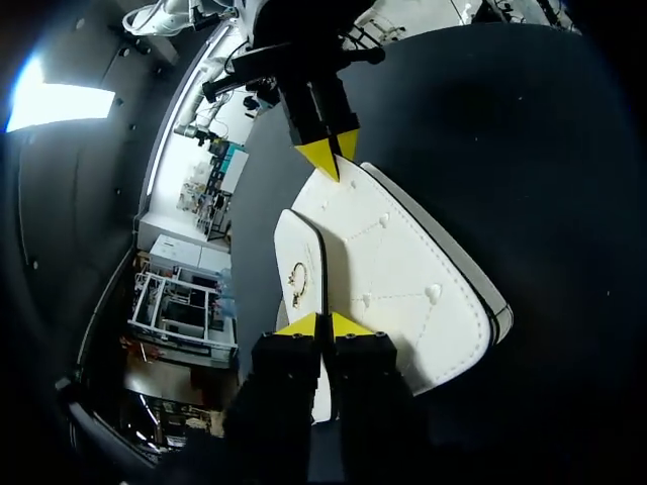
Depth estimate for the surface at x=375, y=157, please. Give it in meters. About 0.207 meters.
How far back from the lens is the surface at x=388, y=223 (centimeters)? It's about 11.3 centimeters away.
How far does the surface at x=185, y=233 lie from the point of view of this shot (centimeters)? Roughly 448.5 centimeters.
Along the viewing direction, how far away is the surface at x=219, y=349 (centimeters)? 264.9 centimeters from the camera.
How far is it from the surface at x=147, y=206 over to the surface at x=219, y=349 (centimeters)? 437.5 centimeters
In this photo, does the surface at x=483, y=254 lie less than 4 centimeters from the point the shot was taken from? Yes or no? no
